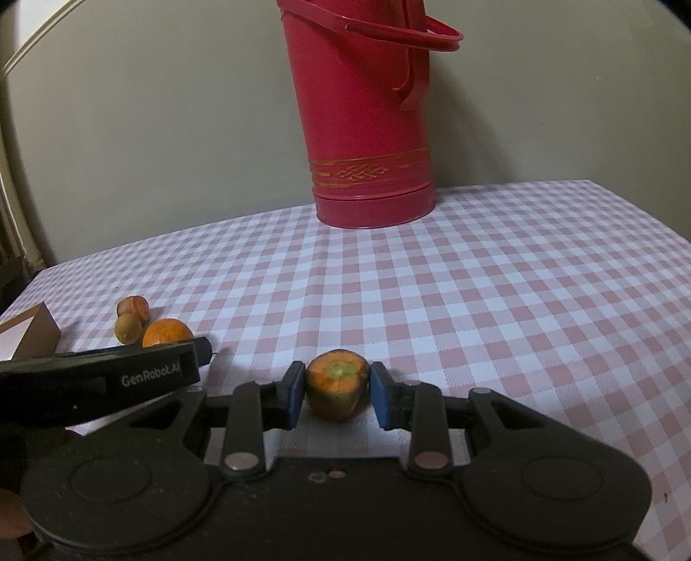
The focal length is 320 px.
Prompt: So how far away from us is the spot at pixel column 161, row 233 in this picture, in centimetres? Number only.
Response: 51.6

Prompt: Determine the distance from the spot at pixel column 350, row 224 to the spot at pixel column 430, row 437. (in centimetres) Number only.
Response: 30.2

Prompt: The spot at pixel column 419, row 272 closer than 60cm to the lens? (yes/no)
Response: yes

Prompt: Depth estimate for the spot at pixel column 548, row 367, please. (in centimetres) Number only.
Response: 15.1

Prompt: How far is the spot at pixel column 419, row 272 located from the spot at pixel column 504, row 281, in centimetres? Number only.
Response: 6.9

